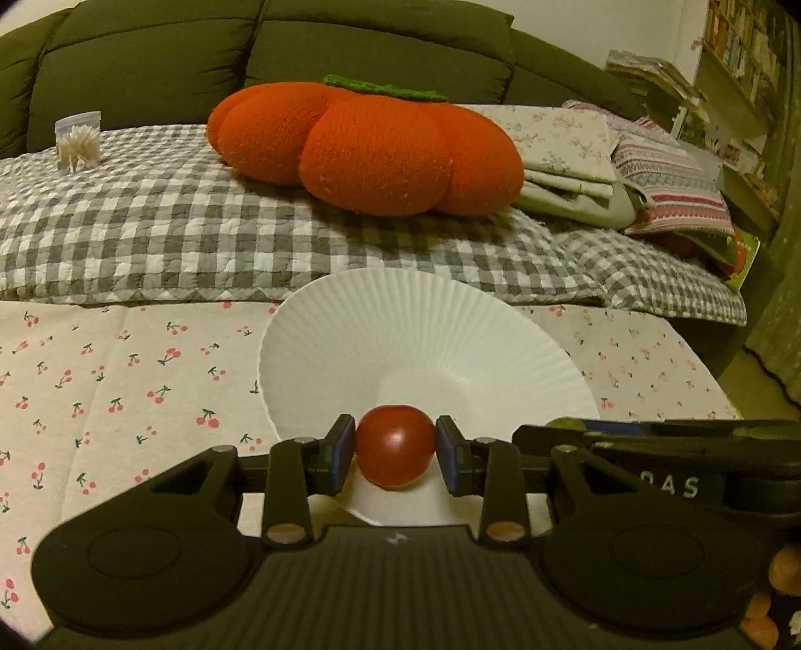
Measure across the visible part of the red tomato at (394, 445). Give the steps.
Physical size ≈ 3.5 cm
Edge pixels: (394, 405), (394, 488)
Apparent size = 488 - 405 = 83 px
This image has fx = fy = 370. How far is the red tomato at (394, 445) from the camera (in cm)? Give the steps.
Depth = focal length · physical size / apparent size = 370 · 3.5 / 83 = 15.6 cm
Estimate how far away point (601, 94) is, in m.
0.761
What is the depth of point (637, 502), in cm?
6.0
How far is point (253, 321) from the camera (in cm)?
26.2
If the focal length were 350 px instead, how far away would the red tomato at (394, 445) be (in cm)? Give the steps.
Depth = focal length · physical size / apparent size = 350 · 3.5 / 83 = 14.8 cm
